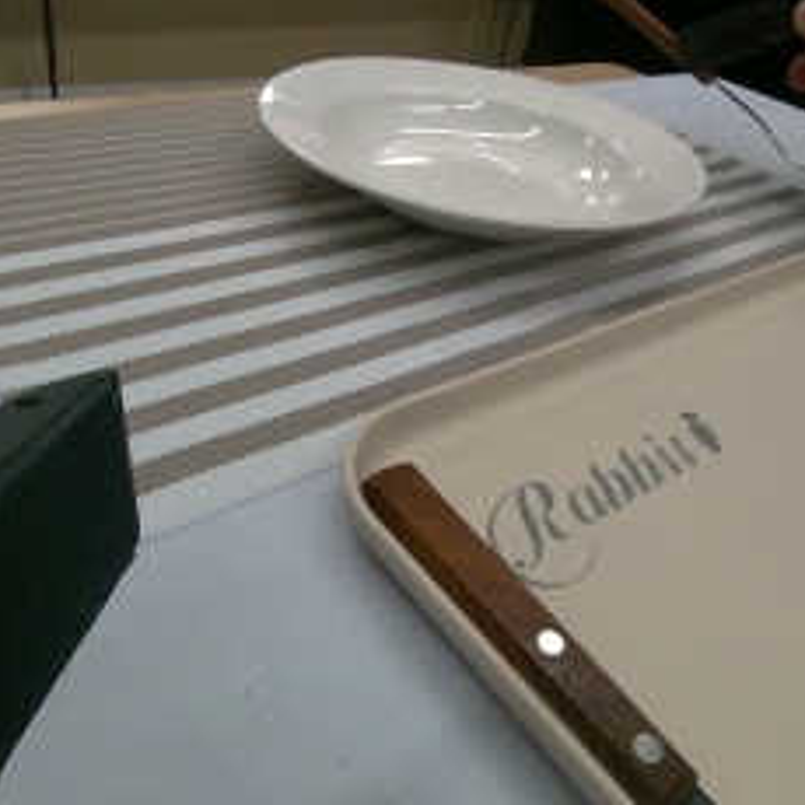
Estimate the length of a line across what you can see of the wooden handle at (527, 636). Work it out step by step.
Actual size ≈ 1.4 cm
Edges: (504, 659), (550, 616)
Size in pixels = √((550 - 504)² + (659 - 616)²) = 63 px
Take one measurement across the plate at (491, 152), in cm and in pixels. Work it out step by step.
Actual size ≈ 19.7 cm
Edges: (264, 119), (700, 186)
Size in pixels = √((700 - 264)² + (186 - 119)²) = 441 px
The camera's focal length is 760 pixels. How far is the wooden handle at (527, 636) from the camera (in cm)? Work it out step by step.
Depth = focal length × actual size / size in pixels = 760 × 1.4 / 63 = 16.9 cm
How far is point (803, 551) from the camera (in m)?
0.21
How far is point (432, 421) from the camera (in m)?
0.23
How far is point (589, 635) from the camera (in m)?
0.18
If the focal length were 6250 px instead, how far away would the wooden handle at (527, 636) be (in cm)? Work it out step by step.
Depth = focal length × actual size / size in pixels = 6250 × 1.4 / 63 = 138.9 cm
